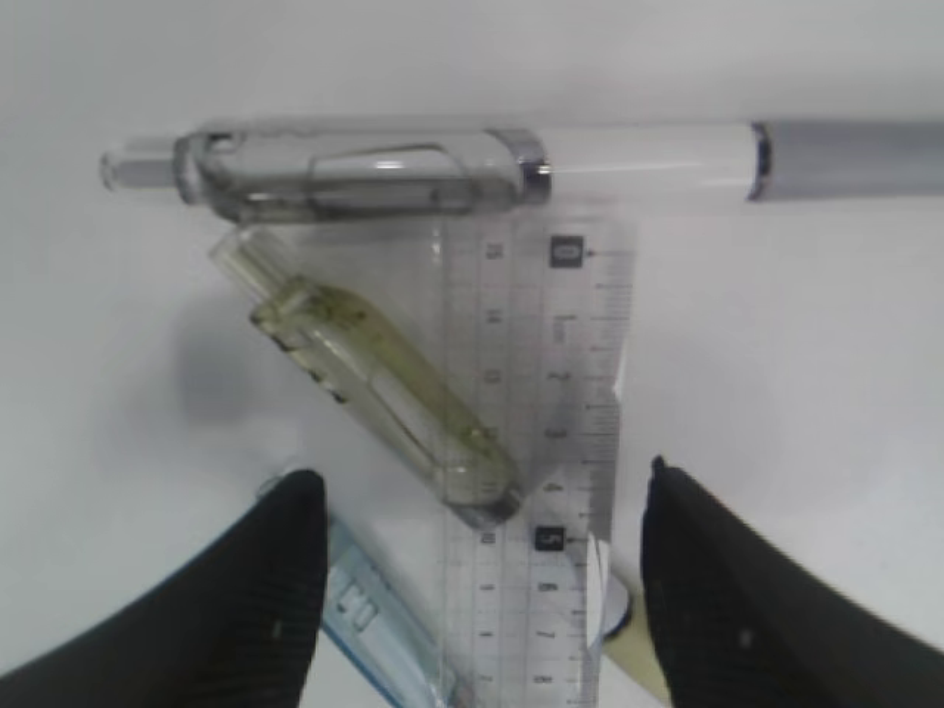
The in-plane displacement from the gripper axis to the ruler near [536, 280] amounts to 8 millimetres right and 38 millimetres up.
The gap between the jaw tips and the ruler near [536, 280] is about 41 millimetres.
